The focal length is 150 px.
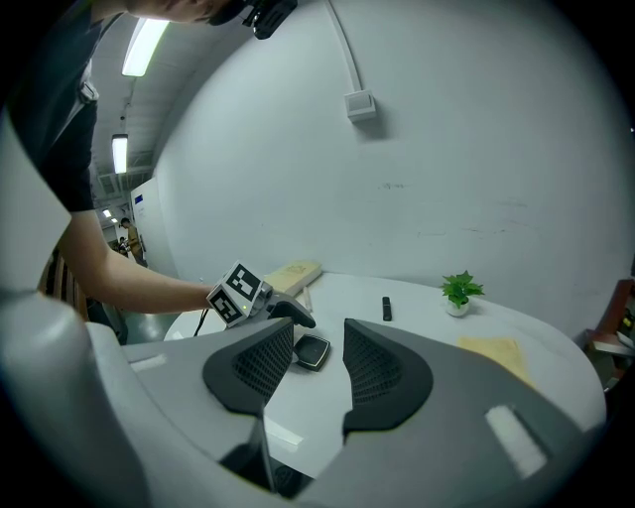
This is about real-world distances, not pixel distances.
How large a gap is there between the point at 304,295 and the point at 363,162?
0.474m

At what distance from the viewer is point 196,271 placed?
1.417m

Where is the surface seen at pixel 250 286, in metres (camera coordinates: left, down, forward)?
(0.114, 0.063, 0.237)

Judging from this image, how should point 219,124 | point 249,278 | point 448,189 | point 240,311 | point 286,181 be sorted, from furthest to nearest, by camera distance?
point 219,124
point 286,181
point 448,189
point 249,278
point 240,311

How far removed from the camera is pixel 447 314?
297 millimetres

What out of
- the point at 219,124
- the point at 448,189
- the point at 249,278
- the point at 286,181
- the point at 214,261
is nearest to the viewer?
the point at 249,278

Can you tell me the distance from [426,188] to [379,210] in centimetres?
16.3

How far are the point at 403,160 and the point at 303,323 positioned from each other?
52.7cm

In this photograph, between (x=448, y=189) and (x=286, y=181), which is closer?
(x=448, y=189)

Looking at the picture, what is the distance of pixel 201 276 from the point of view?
1374 mm

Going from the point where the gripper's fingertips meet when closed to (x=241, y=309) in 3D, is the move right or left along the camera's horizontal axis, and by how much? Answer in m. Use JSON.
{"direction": "left", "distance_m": 0.105}

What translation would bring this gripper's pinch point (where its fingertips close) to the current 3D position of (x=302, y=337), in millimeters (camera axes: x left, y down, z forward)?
(28, 139, 190)

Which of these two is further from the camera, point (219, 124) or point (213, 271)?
point (213, 271)

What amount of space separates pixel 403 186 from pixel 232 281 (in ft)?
1.652

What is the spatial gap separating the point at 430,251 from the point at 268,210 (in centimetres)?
67.1

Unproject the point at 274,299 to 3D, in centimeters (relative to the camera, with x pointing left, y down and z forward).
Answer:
(8.9, 10.2, 29.1)

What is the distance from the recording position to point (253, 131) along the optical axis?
0.566 meters

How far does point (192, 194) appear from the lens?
996mm

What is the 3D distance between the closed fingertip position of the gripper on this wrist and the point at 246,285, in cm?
16.9

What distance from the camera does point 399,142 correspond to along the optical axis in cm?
36.7

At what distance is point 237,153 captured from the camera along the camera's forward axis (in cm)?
64.8

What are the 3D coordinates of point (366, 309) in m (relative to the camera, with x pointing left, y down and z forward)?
(-0.133, 0.164, 0.385)

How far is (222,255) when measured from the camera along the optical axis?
99.7 cm

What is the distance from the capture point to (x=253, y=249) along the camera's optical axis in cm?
80.2

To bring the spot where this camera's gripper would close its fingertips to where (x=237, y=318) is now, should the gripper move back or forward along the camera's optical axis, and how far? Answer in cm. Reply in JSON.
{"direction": "forward", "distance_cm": 9.6}

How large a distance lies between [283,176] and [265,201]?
0.507ft

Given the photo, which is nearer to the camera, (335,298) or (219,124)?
(335,298)
